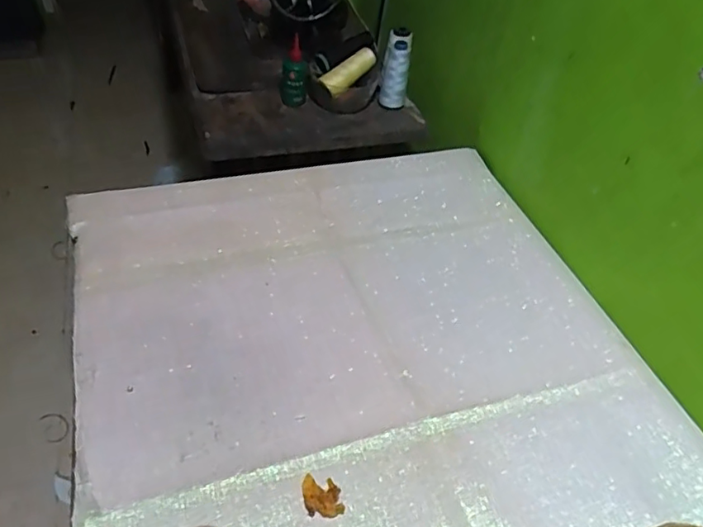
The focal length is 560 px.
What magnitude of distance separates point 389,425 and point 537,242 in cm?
34.7

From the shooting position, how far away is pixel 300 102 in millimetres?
957

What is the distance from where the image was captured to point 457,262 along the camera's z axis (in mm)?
736

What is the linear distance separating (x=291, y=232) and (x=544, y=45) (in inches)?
15.83

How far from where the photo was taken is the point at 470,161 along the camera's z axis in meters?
0.86

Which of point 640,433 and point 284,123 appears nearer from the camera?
point 640,433

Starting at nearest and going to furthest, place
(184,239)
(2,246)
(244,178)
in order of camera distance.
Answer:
(184,239), (244,178), (2,246)

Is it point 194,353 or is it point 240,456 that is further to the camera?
point 194,353

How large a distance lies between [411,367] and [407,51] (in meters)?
0.54

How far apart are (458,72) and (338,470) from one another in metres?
0.65

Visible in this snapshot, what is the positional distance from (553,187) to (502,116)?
0.455ft

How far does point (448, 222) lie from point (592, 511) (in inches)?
15.36

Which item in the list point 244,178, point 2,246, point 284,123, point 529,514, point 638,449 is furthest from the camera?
point 2,246

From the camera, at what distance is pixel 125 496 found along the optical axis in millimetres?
496

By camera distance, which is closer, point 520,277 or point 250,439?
point 250,439

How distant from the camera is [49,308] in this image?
1.44 meters

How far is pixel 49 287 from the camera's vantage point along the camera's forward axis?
4.900 ft

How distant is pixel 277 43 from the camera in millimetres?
1000

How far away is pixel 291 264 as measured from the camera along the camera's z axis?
71.0 centimetres

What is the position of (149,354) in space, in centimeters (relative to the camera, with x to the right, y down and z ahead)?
(-21.3, 9.6, 59.0)

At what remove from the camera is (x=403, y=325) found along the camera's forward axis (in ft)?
2.17

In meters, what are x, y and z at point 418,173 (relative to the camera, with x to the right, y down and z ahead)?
(0.099, -0.135, 0.843)

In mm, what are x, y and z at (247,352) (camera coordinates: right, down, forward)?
(-113, 96, 609)
